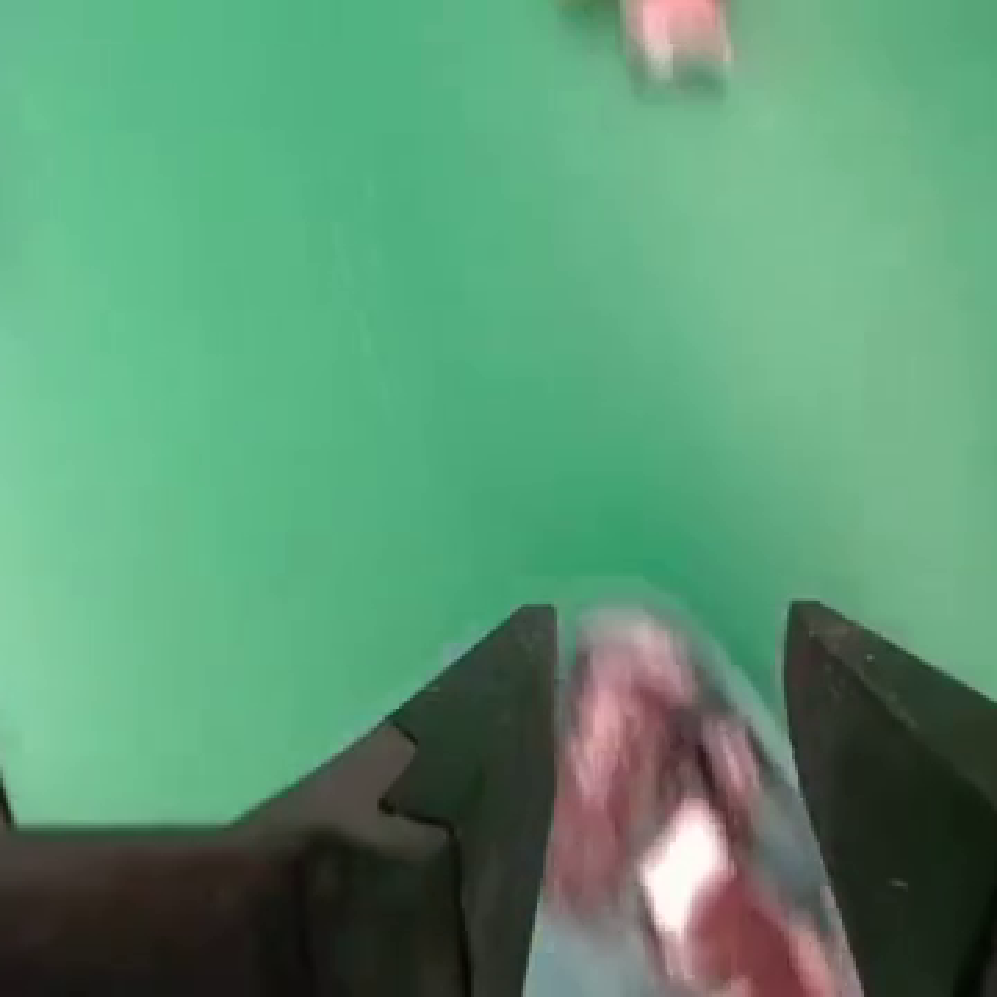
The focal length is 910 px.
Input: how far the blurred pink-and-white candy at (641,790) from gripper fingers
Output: 15.2 centimetres.
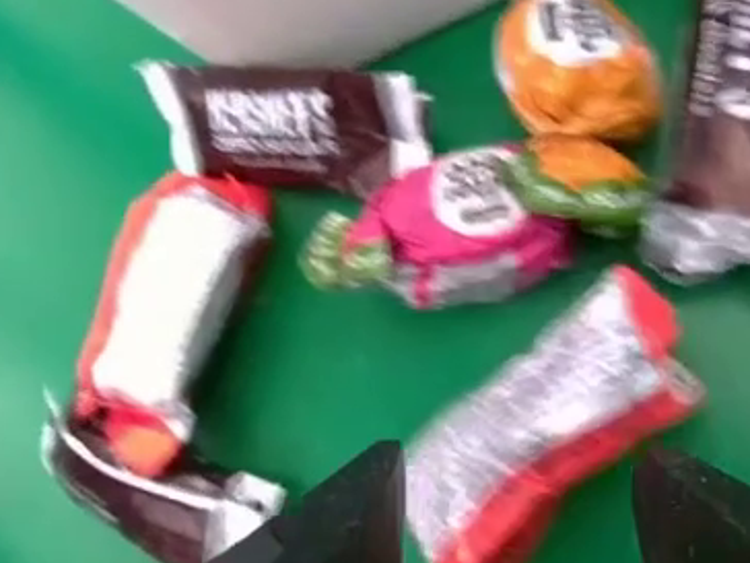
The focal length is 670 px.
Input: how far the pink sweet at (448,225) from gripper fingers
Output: 5.3 centimetres.
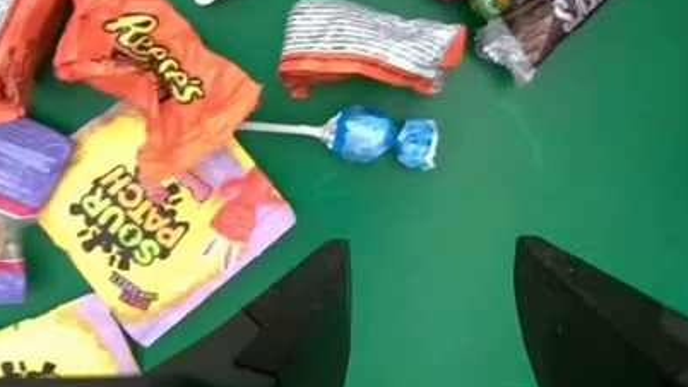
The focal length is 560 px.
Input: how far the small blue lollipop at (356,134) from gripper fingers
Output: 10.5 centimetres.
